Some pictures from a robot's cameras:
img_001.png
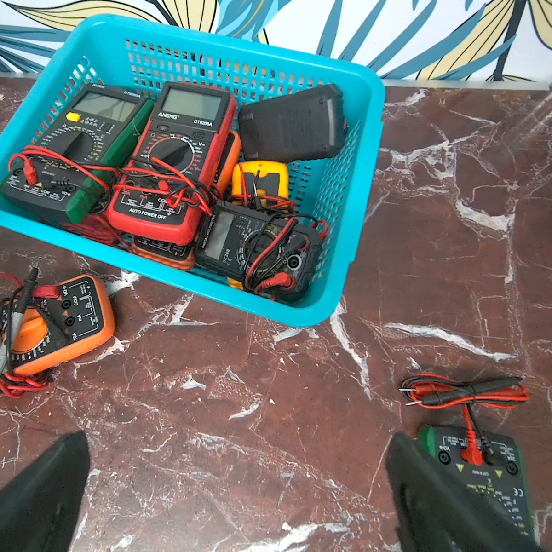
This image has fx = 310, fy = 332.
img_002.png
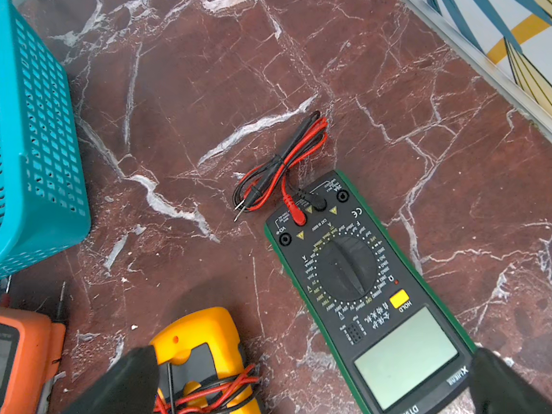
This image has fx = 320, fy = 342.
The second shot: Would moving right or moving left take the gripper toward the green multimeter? right
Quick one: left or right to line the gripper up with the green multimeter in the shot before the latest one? left
